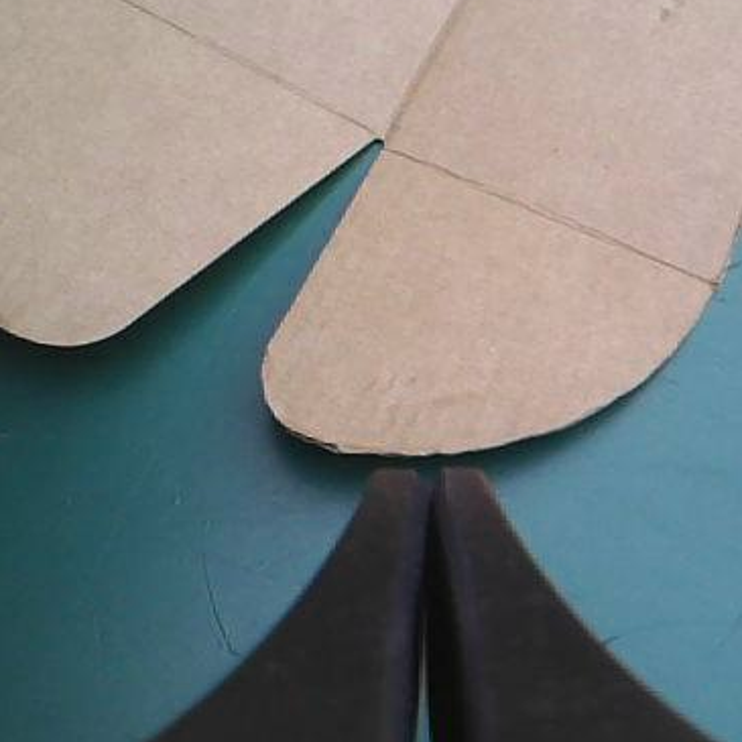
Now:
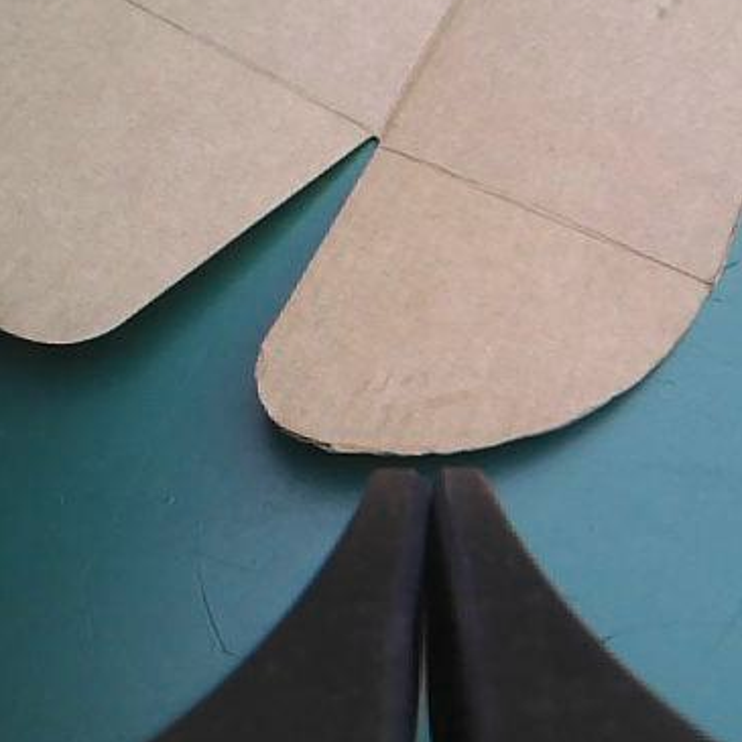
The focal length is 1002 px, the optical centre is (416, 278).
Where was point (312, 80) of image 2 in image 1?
[316, 83]
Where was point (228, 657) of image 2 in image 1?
[235, 656]
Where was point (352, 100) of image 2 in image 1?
[356, 102]
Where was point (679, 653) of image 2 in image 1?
[684, 652]
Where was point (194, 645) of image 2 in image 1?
[200, 644]
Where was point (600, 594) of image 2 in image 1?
[605, 593]
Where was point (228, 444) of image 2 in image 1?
[234, 444]
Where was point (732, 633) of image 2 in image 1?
[737, 632]
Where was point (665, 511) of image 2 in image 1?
[669, 510]
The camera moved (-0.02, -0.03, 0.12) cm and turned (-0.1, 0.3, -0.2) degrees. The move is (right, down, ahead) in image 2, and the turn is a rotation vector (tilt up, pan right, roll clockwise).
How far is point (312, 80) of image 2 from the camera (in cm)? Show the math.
In image 1: (316, 83)
Lens distortion: small
With the camera's turn undone = (316, 83) rotated by (0.1, -0.3, 0.2) degrees = (311, 81)
Shift in x = 311 - 312 = -1 px, too small to triangulate
Depth ~ 27.4 cm
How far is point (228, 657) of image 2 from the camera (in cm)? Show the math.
In image 1: (235, 656)
Lens distortion: small
With the camera's turn undone = (235, 656) rotated by (0.1, -0.3, 0.2) degrees = (228, 654)
Shift in y = 654 - 657 = -3 px, too small to triangulate
Depth ~ 21.1 cm
